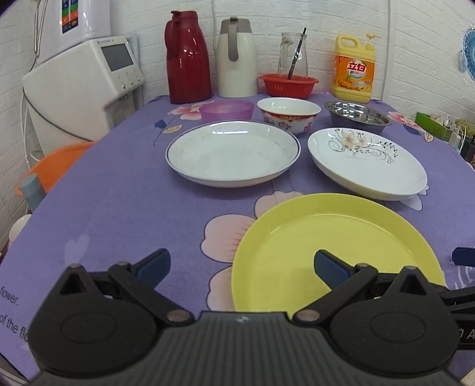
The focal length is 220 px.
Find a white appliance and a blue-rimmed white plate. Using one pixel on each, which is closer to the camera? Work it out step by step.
White appliance: pixel (86, 86), depth ~ 47.9 cm
Blue-rimmed white plate: pixel (233, 154), depth ~ 30.9 cm
Depths: 30.9 < 47.9
Closer: blue-rimmed white plate
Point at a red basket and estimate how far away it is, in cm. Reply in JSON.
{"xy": [288, 84], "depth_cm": 55.8}
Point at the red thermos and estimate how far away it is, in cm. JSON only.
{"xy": [186, 56], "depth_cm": 53.2}
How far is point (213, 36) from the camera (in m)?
0.614
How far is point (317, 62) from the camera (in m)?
0.666
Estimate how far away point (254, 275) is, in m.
0.163
